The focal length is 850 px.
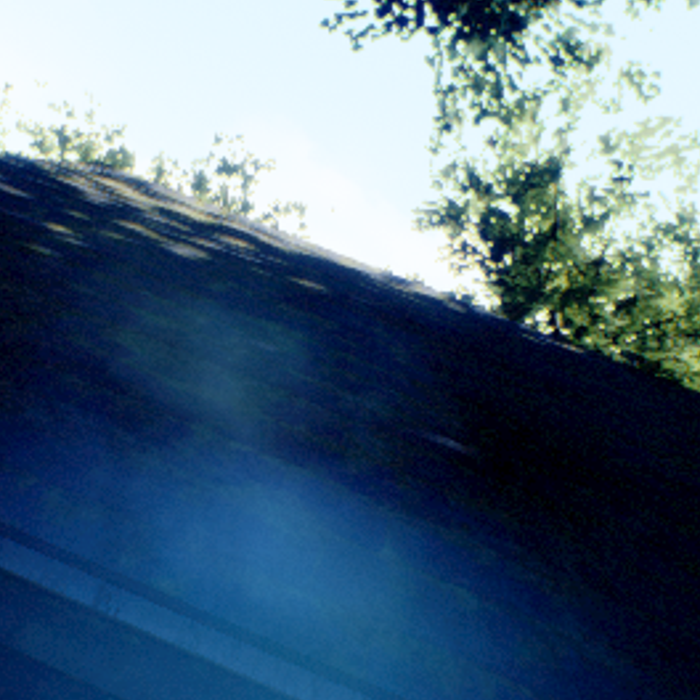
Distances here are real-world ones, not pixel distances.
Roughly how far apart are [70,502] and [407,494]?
119cm

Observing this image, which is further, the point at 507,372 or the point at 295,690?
the point at 507,372

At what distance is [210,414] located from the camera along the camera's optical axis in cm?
267

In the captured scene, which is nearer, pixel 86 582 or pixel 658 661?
pixel 86 582

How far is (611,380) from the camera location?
22.9ft

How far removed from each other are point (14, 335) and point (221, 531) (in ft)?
3.89

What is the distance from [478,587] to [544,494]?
3.67ft

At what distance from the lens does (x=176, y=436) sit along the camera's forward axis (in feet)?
7.82

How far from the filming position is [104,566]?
1.59 meters

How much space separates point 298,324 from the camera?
4529 mm

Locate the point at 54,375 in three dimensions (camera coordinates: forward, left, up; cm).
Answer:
(247, 89, -8)

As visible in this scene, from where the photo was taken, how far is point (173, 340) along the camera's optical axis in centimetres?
333

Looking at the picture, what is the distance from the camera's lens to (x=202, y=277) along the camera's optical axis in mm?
4810

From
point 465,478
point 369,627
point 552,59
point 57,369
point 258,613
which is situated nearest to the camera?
point 258,613

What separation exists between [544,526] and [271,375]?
1191 millimetres

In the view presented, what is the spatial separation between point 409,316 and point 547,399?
4.69 feet

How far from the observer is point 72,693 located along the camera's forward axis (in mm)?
2816

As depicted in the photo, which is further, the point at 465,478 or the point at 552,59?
the point at 552,59

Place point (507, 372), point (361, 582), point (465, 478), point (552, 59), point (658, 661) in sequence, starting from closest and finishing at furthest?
1. point (361, 582)
2. point (658, 661)
3. point (465, 478)
4. point (507, 372)
5. point (552, 59)

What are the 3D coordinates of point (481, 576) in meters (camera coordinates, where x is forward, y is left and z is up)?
(2.27, -0.34, -0.61)

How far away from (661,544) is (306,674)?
1.93 meters

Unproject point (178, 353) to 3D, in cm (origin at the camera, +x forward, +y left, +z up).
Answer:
(318, 66, -2)

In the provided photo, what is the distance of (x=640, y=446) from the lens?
482 cm
